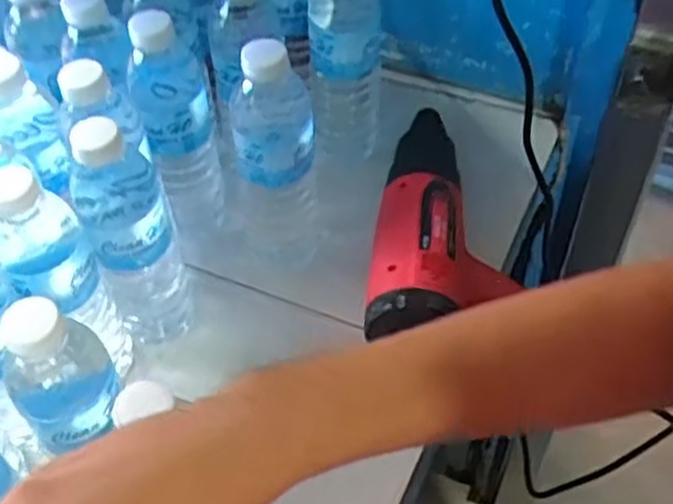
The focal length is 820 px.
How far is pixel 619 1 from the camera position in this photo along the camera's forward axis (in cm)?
66.4

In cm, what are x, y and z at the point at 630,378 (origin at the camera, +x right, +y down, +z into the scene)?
(12.8, 5.5, 36.5)

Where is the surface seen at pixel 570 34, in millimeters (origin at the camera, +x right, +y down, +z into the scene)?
(208, -193, 750)

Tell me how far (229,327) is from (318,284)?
0.082m

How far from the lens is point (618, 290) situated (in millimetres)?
378

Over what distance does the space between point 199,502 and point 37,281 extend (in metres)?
0.268

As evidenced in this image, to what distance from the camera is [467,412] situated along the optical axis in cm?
34.5

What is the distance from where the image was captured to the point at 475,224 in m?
0.795

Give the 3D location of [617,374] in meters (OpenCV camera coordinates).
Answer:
(0.122, 0.053, 0.364)

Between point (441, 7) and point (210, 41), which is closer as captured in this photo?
point (210, 41)

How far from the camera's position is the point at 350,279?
2.282ft

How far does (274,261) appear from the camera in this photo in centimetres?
69.2

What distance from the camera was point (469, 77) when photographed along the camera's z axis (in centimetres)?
82.7

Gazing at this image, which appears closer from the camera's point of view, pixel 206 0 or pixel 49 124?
pixel 49 124

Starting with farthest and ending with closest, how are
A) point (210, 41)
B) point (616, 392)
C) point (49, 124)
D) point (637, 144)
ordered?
point (637, 144) → point (210, 41) → point (49, 124) → point (616, 392)

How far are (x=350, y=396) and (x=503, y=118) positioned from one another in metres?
0.556

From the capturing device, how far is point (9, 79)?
22.08 inches

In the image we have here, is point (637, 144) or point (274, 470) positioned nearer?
point (274, 470)

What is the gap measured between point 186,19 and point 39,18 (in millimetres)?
119

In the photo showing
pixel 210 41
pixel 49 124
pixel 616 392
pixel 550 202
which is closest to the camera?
pixel 616 392

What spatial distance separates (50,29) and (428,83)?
38.1cm

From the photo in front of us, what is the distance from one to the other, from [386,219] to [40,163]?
26.3 cm

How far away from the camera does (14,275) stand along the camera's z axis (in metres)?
0.512
